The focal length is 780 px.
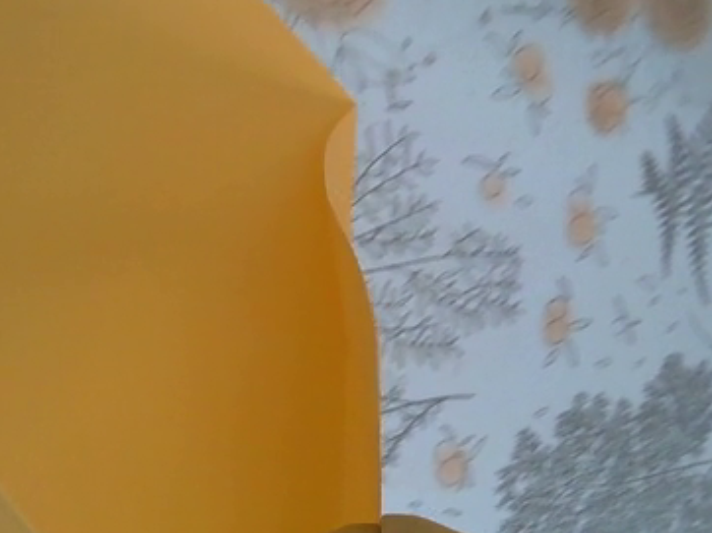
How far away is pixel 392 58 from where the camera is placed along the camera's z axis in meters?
0.23

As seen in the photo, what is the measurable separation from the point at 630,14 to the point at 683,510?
0.20 metres

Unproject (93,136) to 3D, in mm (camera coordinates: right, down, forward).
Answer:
(-62, -31, 183)

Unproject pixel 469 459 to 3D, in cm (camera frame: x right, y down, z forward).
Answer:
(3.8, 6.4, 25.6)

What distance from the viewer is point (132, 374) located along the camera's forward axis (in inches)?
7.53

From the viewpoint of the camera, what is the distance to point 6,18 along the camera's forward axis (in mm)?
171

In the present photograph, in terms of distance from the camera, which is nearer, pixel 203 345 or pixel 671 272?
pixel 203 345

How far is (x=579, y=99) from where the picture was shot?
267 millimetres

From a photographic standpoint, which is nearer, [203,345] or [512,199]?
[203,345]

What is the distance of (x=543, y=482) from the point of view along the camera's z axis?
0.898ft

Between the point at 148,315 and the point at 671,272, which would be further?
the point at 671,272

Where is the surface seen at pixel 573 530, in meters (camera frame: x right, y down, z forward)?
(0.080, 0.097, 0.283)

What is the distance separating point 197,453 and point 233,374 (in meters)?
0.02

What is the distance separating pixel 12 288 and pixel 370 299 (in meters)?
0.10

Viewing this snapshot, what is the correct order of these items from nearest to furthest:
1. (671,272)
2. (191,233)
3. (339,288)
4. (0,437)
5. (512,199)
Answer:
1. (0,437)
2. (191,233)
3. (339,288)
4. (512,199)
5. (671,272)

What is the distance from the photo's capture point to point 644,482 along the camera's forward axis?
11.82 inches

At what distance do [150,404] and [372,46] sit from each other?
118 mm

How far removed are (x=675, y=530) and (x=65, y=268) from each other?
0.26 metres

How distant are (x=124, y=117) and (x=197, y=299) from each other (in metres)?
0.05

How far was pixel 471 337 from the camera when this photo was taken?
0.828 feet

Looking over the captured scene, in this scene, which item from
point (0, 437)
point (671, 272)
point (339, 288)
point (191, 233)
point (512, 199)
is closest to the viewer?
point (0, 437)

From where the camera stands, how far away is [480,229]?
251 millimetres

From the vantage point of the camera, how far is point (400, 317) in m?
0.24
